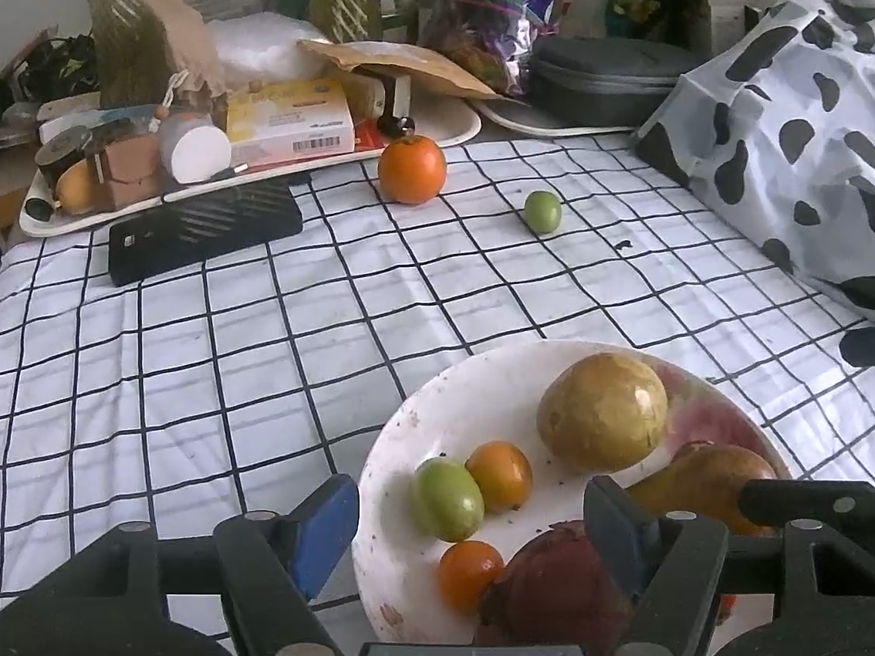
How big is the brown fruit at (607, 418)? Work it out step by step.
Actual size ≈ 5.2 cm
Endpoints: (568, 369), (641, 460)
Size in the image = √((641 − 568)² + (460 − 369)²) = 117 px
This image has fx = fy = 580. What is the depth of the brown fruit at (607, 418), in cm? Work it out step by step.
Depth = focal length × actual size / size in the image = 580 × 5.2 / 117 = 25.8 cm
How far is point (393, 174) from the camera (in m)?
0.41
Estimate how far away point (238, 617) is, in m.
0.07
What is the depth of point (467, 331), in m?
0.34
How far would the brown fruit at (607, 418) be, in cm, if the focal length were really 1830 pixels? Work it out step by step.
Depth = focal length × actual size / size in the image = 1830 × 5.2 / 117 = 81.3 cm
